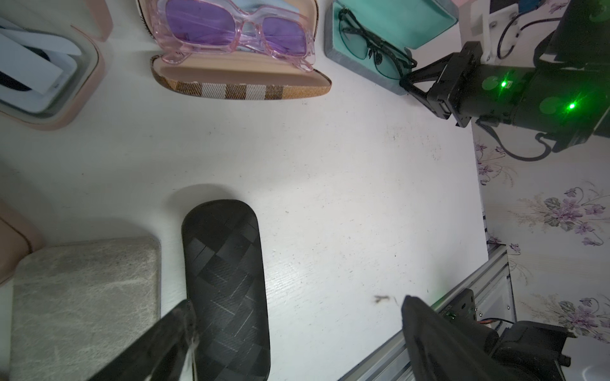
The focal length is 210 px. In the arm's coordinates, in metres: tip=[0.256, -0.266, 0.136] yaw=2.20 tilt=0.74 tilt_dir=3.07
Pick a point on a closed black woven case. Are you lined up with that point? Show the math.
Closed black woven case: pixel (224, 281)
Where the gripper would land if it went straight down: (245, 261)
Offset right in the image ~ -0.015 m
Offset up in the image ~ -0.012 m
Image right, in the arm's axes = (cos(yaw), sin(yaw)) = (cos(2.20), sin(2.20)) = (-0.589, 0.808)
Image up, in the arm's axes = (-sin(yaw), cos(yaw)) = (-0.808, -0.589)
Move = offset right * image right + offset up * image up = -0.015 * (-0.589, 0.808) + (-0.012) * (-0.808, -0.589) = (0.019, -0.005) m
Target = tip + move = (0.256, -0.266) + (0.019, -0.005) = (0.275, -0.271) m
Distance to move = sqrt(0.019**2 + (-0.005)**2) = 0.01965 m
Lined up (within 0.02 m)? 0.01965 < 0.02, so yes
